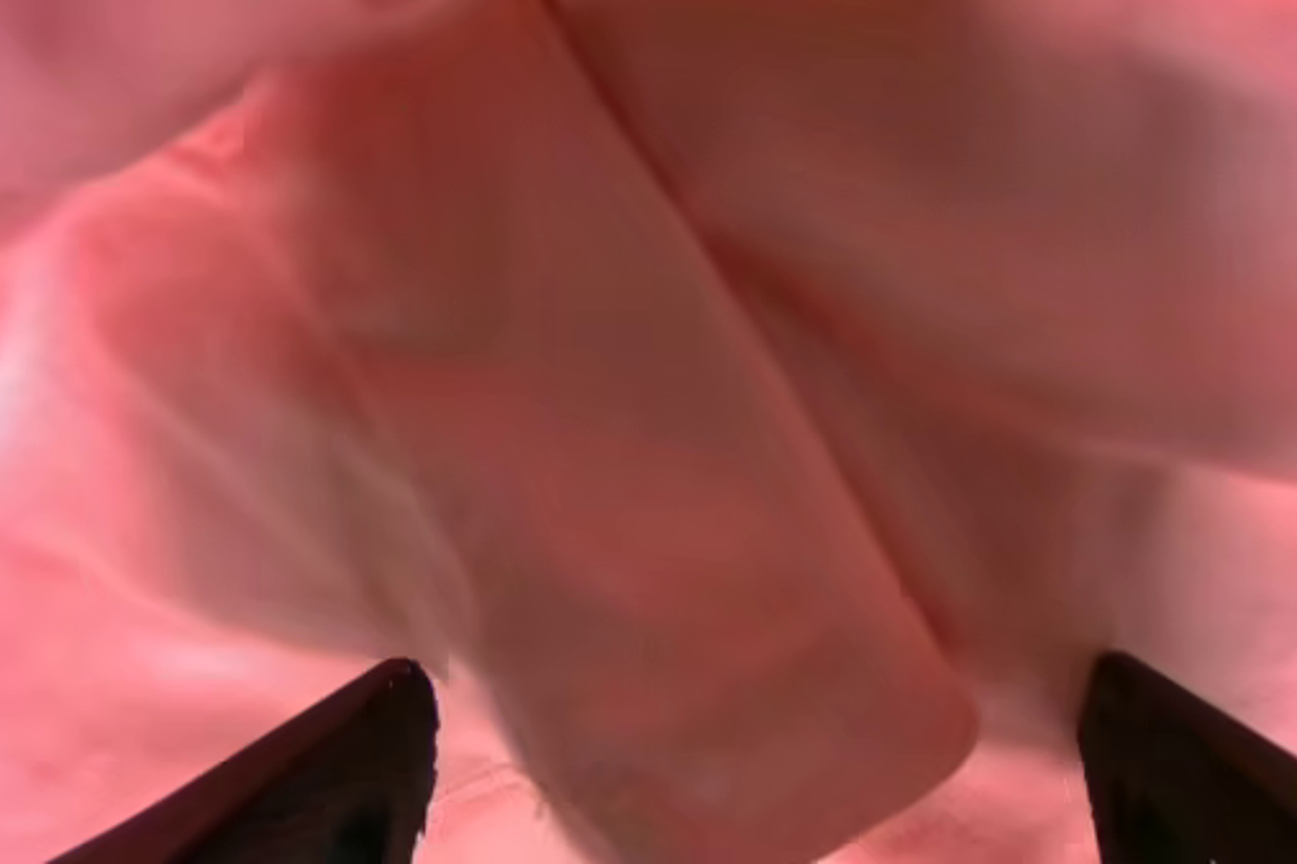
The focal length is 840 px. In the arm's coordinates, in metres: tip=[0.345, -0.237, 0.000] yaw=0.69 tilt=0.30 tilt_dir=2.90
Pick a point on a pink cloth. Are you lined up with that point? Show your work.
Pink cloth: pixel (726, 337)
Spot straight below the gripper: (742, 677)
Offset right in the image: about -0.002 m
Offset up in the image: about 0.040 m
Image right, in the arm's axes = (cos(yaw), sin(yaw)) = (cos(0.69), sin(0.69)) = (0.771, 0.637)
Image up, in the arm's axes = (-sin(yaw), cos(yaw)) = (-0.637, 0.771)
Move = offset right * image right + offset up * image up = -0.002 * (0.771, 0.637) + 0.040 * (-0.637, 0.771) = (-0.027, 0.030) m
Target = tip + move = (0.345, -0.237) + (-0.027, 0.030) = (0.318, -0.207) m
Distance to move = sqrt((-0.027)^2 + 0.030^2) = 0.040 m
Lined up (within 0.02 m)? 0.040 >= 0.02, so no
